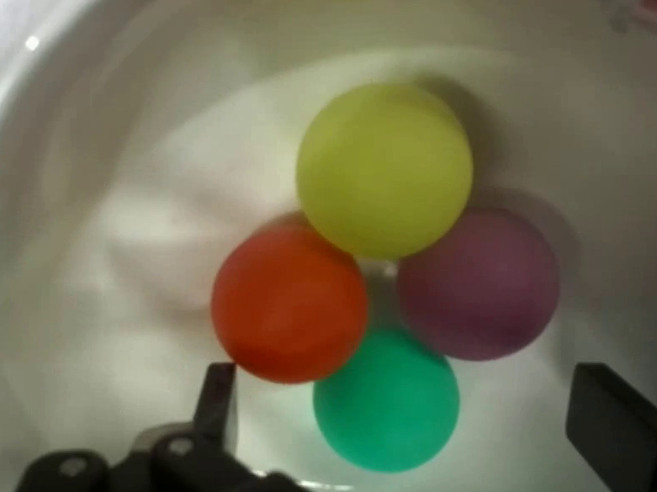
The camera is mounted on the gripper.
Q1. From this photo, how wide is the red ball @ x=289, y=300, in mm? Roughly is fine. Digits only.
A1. 38

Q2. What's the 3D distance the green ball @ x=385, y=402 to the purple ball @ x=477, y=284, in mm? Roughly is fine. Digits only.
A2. 37

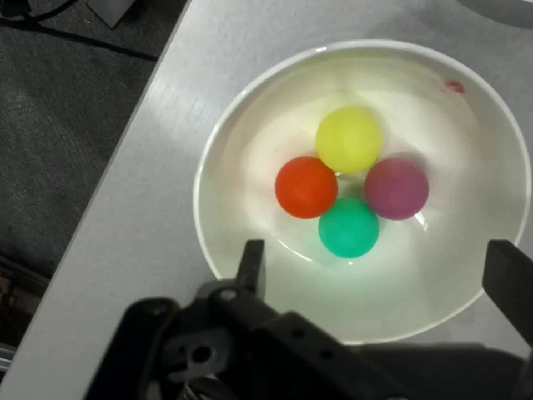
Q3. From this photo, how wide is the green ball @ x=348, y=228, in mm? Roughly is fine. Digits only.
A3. 36

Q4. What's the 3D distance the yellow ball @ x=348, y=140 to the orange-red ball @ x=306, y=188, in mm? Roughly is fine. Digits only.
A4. 38

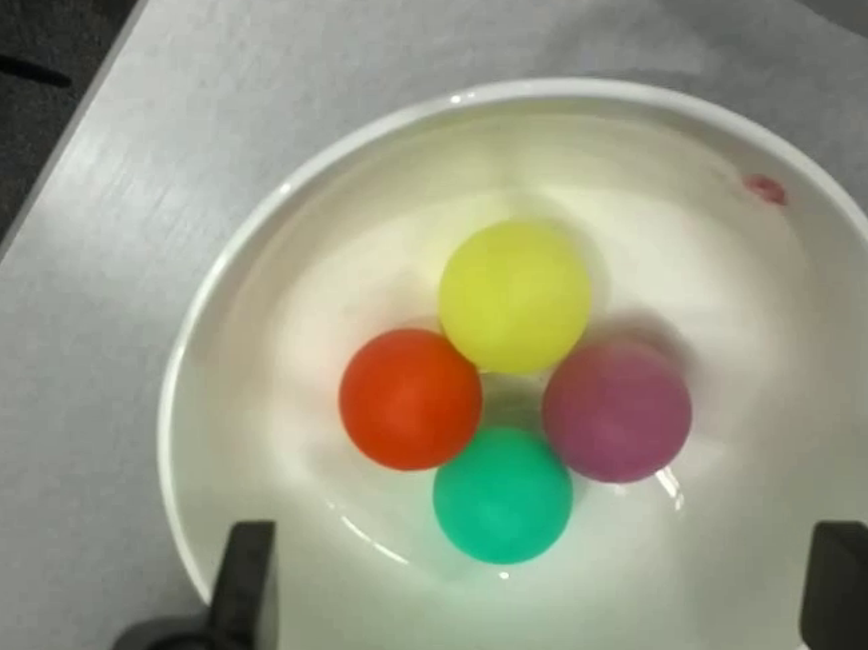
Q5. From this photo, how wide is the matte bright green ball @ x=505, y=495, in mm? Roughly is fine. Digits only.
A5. 38

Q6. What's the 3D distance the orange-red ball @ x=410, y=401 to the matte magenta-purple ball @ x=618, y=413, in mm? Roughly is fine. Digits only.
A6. 55

